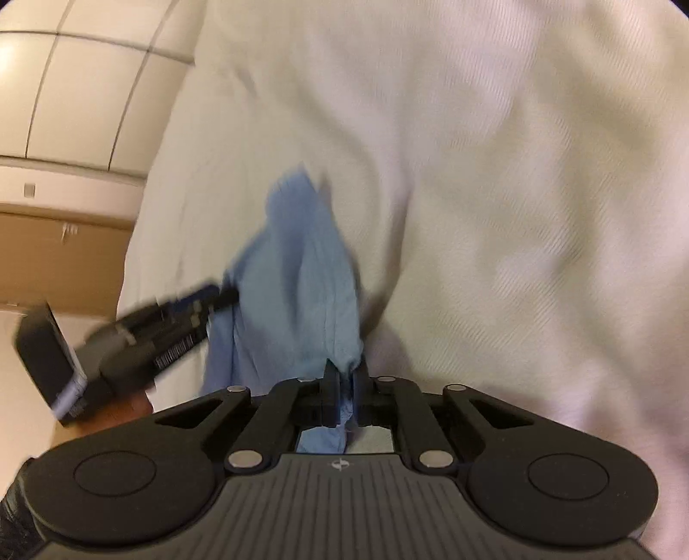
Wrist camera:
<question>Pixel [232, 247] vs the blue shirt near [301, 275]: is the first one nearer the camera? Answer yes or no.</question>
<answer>no</answer>
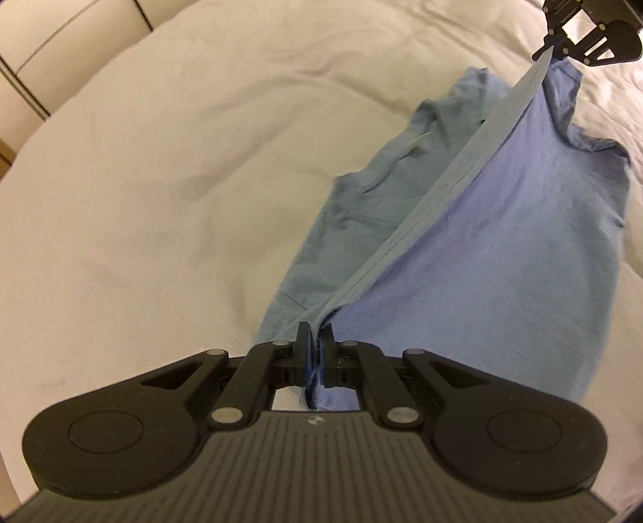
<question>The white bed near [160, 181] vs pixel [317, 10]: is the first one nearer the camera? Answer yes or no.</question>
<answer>yes</answer>
